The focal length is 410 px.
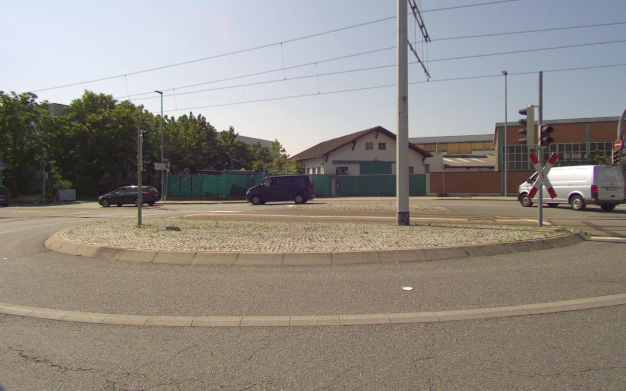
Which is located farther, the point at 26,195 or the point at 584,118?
the point at 26,195

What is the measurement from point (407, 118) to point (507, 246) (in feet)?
18.1

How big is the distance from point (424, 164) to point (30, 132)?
45553mm

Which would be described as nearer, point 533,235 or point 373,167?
point 533,235

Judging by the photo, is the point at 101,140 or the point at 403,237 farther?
the point at 101,140

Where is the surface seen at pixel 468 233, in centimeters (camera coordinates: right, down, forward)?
(332, 77, 881)

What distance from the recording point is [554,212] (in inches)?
677

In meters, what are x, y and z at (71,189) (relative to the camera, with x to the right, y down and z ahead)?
(-27.74, -0.69, 46.76)

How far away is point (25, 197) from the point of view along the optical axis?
4000cm

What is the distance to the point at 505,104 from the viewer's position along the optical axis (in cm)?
3070

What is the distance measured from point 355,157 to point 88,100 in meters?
30.3

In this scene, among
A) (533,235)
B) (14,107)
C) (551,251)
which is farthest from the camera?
(14,107)

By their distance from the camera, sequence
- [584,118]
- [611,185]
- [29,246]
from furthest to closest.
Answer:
[584,118] > [611,185] > [29,246]

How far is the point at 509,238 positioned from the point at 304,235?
4.07m

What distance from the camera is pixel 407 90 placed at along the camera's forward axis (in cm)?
1189

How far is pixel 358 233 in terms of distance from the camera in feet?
30.1

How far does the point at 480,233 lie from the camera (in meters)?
8.72

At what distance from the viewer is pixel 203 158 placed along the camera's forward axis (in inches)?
2383

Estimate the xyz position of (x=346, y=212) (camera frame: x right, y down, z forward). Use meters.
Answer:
(1.62, 0.75, 19.60)

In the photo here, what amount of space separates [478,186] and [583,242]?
24657 mm

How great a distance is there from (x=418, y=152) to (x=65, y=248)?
148 ft

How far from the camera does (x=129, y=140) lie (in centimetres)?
4537

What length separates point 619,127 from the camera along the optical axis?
30.1m
